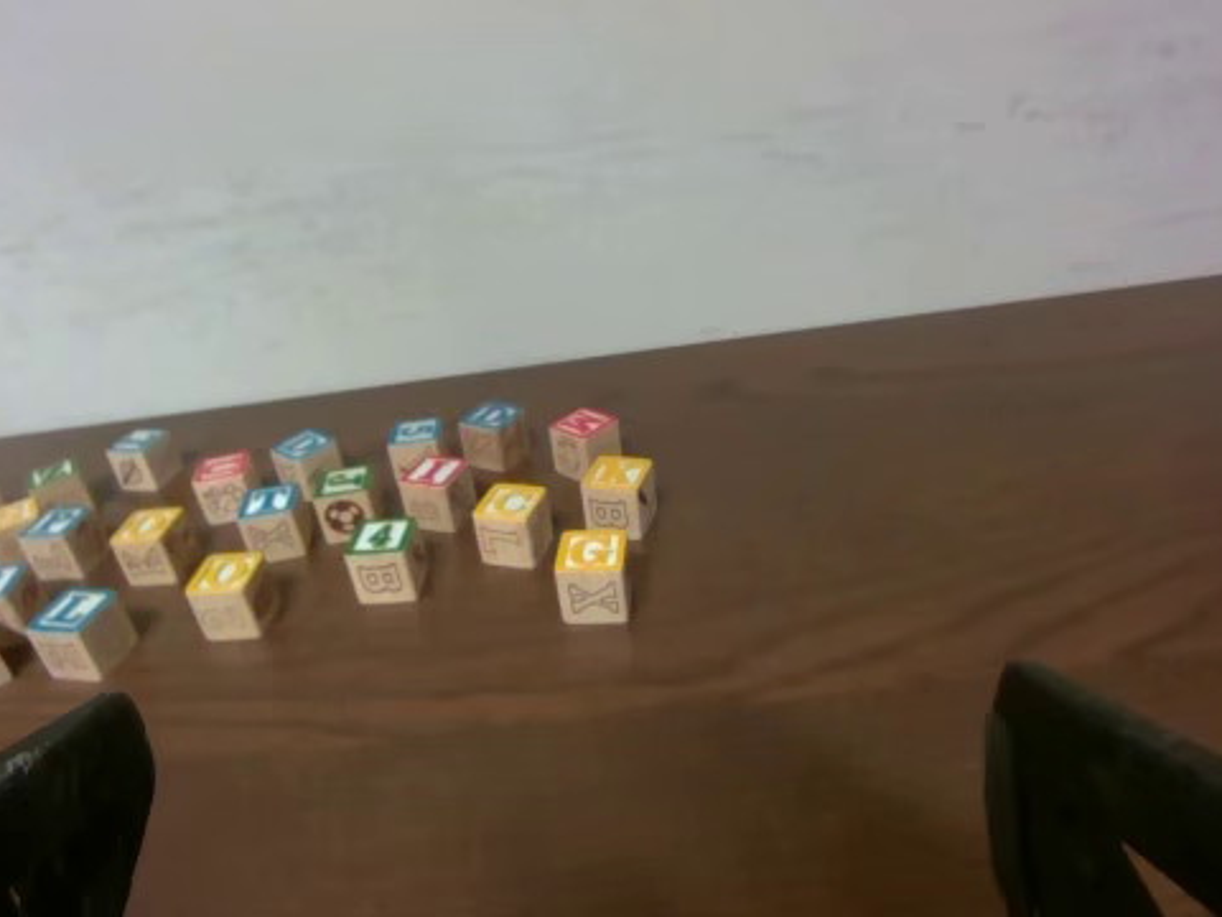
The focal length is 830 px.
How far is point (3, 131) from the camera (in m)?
0.54
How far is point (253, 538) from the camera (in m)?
0.44
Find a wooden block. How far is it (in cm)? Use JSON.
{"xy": [515, 508], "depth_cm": 40.3}
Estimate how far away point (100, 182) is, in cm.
55.8
